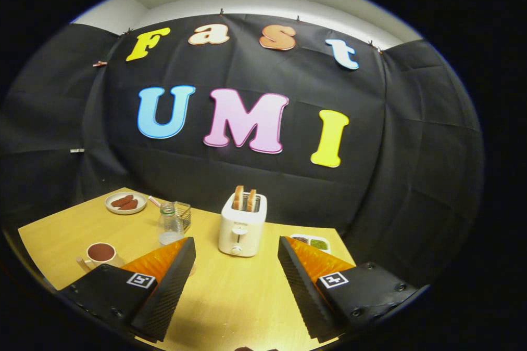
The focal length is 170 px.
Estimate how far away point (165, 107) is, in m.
0.757
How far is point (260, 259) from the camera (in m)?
0.447
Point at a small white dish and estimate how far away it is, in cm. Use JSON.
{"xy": [115, 196], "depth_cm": 68.1}
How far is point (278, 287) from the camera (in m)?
0.325
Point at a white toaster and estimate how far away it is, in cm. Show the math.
Pixel: (242, 224)
Endpoints: (221, 220), (263, 227)
Size in pixels = √((263 - 221)² + (227 - 220)²) = 43 px
True size ≈ 11.2 cm
Depth = focal length · true size / size in pixels = 170 · 11.2 / 43 = 44.3 cm
